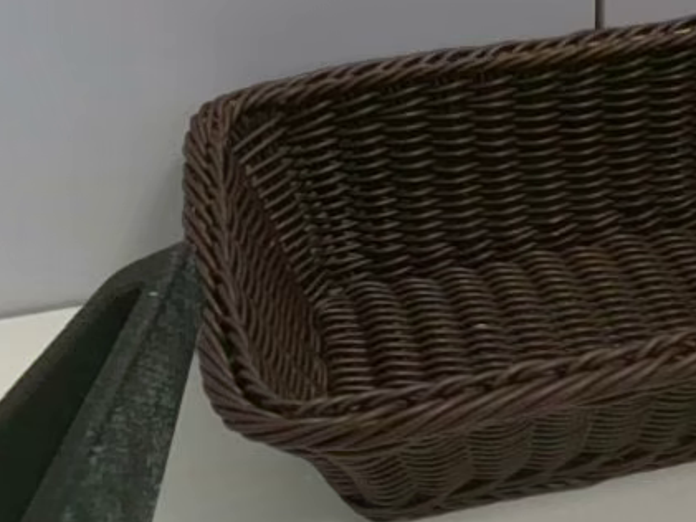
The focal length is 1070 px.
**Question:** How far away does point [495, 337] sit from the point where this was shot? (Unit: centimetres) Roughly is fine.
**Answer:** Measured from the camera, point [495, 337] is 46 centimetres away.

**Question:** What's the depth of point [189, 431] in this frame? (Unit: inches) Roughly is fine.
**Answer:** Point [189, 431] is at a depth of 18 inches.

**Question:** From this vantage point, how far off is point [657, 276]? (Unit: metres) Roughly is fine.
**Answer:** Relative to the camera, point [657, 276] sits at a depth of 0.48 metres.

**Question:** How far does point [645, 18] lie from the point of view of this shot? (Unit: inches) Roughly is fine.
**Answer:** From where the picture was taken, point [645, 18] is about 18 inches away.

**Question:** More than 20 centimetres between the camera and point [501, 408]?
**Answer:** yes

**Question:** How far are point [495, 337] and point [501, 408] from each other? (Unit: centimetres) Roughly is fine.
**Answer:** The distance from point [495, 337] to point [501, 408] is 14 centimetres.

